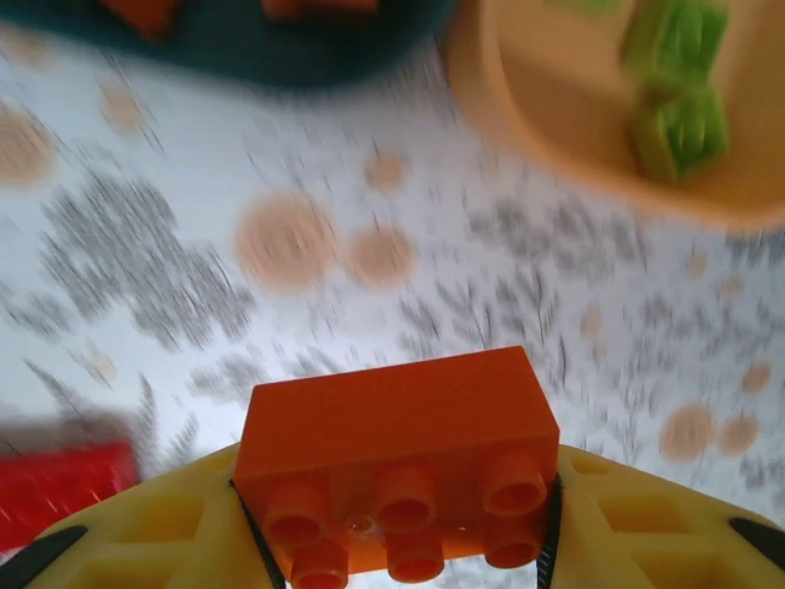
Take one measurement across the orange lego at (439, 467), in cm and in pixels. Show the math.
True size ≈ 4.8 cm
Edge pixels: (243, 498), (557, 450)
Size in pixels = √((557 − 243)² + (498 − 450)²) = 318 px
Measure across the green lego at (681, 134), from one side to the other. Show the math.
True size ≈ 3.4 cm
Edge pixels: (669, 102), (696, 171)
Size in pixels = √((696 − 669)² + (171 − 102)²) = 74 px
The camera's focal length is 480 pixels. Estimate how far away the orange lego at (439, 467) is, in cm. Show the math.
Depth = focal length × true size / size in pixels = 480 × 4.8 / 318 = 7.2 cm
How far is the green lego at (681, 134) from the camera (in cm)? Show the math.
Depth = focal length × true size / size in pixels = 480 × 3.4 / 74 = 22.1 cm
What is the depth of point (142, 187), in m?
0.19
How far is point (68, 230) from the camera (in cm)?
18.4
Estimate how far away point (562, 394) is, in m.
0.26
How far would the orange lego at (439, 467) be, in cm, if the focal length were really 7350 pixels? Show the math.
Depth = focal length × true size / size in pixels = 7350 × 4.8 / 318 = 110.9 cm
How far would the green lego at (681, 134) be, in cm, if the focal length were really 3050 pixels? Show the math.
Depth = focal length × true size / size in pixels = 3050 × 3.4 / 74 = 140.1 cm
